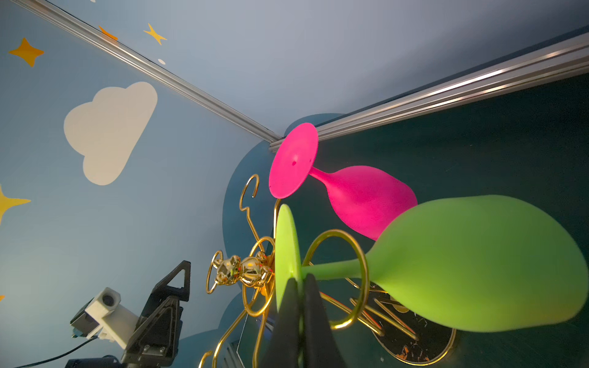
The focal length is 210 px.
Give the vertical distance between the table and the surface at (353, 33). Its height is 22.9 cm.
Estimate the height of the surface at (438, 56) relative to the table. It's 10.7 cm up.
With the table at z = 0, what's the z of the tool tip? The tips are 33.8 cm up.
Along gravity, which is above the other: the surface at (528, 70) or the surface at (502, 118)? The surface at (528, 70) is higher.
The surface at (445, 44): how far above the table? It's 12.2 cm up.
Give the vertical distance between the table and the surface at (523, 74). It's 7.8 cm up.
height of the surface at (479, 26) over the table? It's 12.4 cm up.
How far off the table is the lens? It's 40.4 cm up.
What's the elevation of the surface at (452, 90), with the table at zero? It's 8.0 cm up.
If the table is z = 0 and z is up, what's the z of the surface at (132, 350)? It's 35.0 cm up.
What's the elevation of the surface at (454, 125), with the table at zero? It's 0.0 cm up.
